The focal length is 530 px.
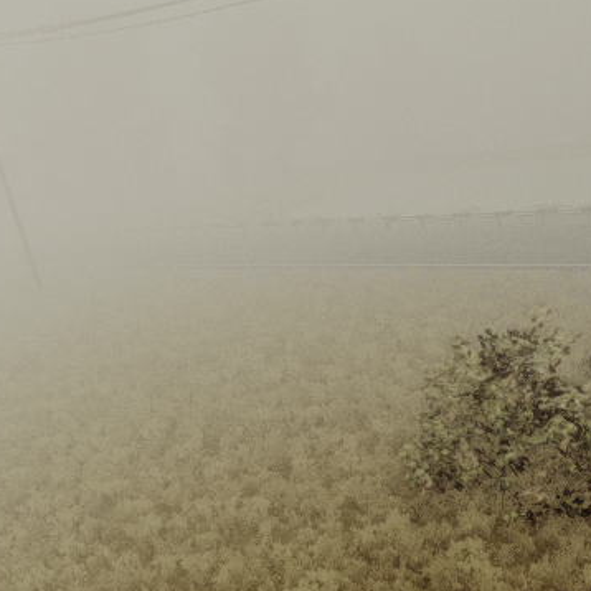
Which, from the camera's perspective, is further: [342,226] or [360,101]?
[360,101]

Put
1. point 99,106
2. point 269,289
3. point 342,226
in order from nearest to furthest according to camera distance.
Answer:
point 269,289 < point 342,226 < point 99,106

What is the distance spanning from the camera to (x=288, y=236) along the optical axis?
108 feet

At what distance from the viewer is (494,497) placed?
904 cm

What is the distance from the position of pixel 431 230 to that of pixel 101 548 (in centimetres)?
2471

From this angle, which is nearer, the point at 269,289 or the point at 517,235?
the point at 269,289

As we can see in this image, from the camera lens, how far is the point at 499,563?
8.13 metres

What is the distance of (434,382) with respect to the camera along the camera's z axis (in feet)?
29.8

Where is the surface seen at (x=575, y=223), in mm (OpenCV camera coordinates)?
(13646, -3394, 27078)

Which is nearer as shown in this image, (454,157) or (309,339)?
(309,339)

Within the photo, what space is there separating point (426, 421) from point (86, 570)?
250 inches

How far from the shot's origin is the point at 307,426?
12310mm

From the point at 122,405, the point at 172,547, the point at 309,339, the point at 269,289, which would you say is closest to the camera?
the point at 172,547

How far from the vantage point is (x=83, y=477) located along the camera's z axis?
10.5m

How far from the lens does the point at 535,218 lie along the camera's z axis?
30.0 m

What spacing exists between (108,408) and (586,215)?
26018mm

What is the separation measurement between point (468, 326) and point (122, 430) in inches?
424

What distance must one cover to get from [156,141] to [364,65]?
30401 millimetres
